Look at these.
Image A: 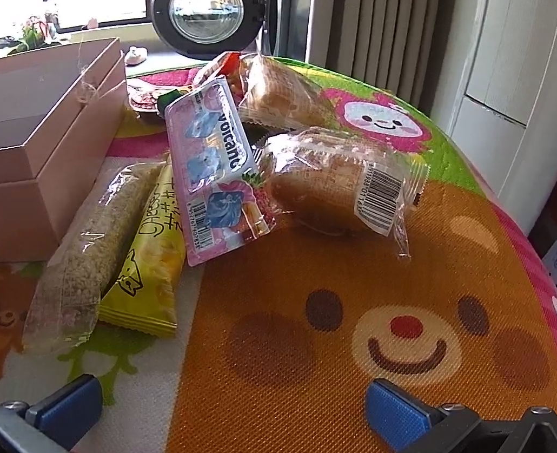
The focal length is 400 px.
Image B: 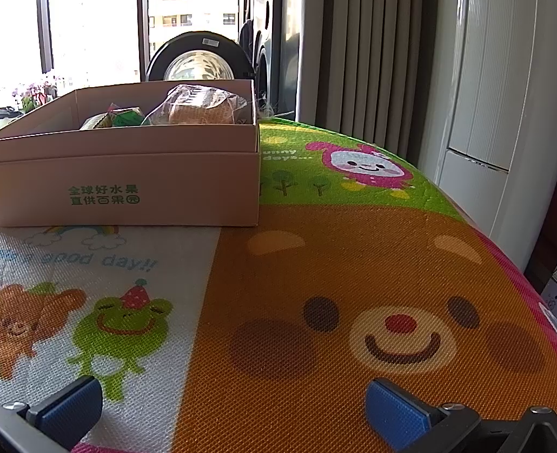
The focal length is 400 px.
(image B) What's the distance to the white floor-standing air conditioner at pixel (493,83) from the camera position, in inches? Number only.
26.3
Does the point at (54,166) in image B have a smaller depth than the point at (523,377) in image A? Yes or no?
No.
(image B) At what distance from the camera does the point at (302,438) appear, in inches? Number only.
5.2
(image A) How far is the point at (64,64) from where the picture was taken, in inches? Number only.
11.1
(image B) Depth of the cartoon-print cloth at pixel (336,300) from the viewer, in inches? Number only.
8.0
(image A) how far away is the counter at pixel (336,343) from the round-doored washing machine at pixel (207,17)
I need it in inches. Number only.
72.3
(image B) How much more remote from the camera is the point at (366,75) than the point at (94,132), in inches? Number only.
25.9
